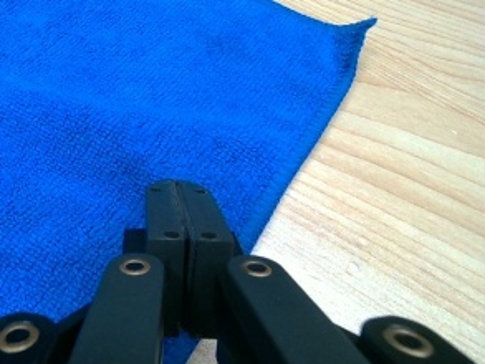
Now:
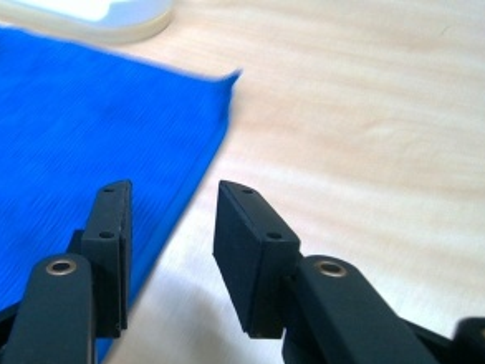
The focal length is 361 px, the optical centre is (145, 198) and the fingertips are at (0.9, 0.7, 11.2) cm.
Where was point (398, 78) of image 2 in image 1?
out of view
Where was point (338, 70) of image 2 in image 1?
[473, 37]
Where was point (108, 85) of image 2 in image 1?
[217, 12]
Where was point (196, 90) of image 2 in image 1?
[316, 33]
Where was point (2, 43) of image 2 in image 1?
out of view
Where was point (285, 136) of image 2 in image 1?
[411, 102]
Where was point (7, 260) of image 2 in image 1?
[108, 186]
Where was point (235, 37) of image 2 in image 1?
out of view
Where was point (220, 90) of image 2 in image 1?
[345, 38]
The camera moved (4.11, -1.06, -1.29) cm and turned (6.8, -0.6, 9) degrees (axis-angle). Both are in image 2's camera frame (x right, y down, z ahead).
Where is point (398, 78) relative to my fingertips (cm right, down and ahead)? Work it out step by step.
In image 1: out of view, so can't triangulate
Depth ≈ 18.1 cm
Right of the camera = (x - centre x) · depth / focal length = (398 - 145) · 18.1 / 361 = 12.7 cm
Down from the camera = (y - centre y) · depth / focal length = (78 - 198) · 18.1 / 361 = -6.0 cm
Offset = (right, down, depth) - fingertips = (12.7, -6.0, 18.1) - (0.9, 0.7, 11.2) = (11.8, -6.7, 6.9) cm
Would closing now pinch that exact spot? no
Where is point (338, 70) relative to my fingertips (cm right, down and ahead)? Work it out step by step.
In image 1: (473, 37)
Lens distortion: small
Corrected for the turn = (473, 37) rotated by (-6.8, 0.6, -9) degrees = (438, 38)
Disparity in x = 438 - 338 = 100 px
Pixels from centre = 438 - 145 = 293 px
Depth = (focal length · move right - pixels from centre · move ahead) / disparity = (361 · 4.11 - 293 · (-1.29)) / 100 = (1483.71 - (-377.97)) / 100 = 1861.68 / 100 = 18.6 cm
Right of the camera ≈ 10.1 cm
Down from the camera ≈ -6.7 cm
Offset = (right, down, depth) - fingertips = (10.1, -6.7, 18.6) - (0.9, 0.7, 11.2) = (9.2, -7.4, 7.4) cm
Would closing now pinch that exact spot? no
